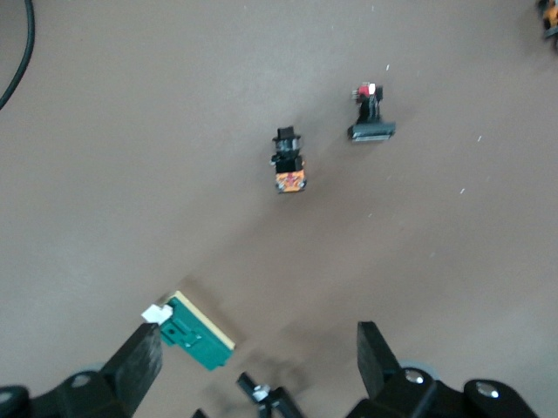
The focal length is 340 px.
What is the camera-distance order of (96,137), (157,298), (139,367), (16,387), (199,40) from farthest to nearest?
1. (157,298)
2. (96,137)
3. (199,40)
4. (139,367)
5. (16,387)

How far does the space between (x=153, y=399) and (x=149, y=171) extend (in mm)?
372

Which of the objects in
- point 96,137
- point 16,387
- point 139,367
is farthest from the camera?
point 96,137

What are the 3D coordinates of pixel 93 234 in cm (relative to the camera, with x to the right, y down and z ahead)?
(-26.0, 3.4, 46.6)

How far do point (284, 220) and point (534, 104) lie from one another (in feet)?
1.101

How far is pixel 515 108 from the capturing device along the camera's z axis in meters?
0.405

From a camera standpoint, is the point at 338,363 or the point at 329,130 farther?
the point at 338,363

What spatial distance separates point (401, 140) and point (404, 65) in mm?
87

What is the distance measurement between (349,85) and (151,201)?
0.294 m

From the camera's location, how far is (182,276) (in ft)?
1.570

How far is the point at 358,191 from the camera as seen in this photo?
43.8 cm

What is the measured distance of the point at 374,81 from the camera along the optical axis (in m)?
0.401

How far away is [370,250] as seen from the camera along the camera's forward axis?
460 mm

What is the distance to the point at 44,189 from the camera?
45.0 cm

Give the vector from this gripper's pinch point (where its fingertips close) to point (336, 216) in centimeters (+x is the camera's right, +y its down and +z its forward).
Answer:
(8.4, -5.2, 28.4)

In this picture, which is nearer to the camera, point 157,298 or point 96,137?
point 96,137

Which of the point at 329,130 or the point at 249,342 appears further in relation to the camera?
the point at 249,342

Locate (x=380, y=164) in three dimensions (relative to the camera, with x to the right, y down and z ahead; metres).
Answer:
(0.126, -0.059, 0.428)

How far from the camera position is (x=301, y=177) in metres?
0.411

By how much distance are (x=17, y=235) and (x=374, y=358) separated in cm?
53.5

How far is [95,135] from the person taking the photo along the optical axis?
0.429 metres

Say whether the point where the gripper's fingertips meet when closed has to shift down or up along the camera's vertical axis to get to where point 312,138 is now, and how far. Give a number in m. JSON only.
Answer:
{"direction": "up", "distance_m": 0.149}

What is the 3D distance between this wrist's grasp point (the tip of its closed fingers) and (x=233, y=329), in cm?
36.2

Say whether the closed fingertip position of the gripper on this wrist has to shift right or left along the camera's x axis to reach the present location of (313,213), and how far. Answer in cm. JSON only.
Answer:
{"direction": "right", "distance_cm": 5.4}

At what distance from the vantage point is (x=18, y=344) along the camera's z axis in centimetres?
51.9

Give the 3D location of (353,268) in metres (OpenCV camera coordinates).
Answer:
(0.101, 0.081, 0.468)

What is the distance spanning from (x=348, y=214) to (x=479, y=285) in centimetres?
21.6
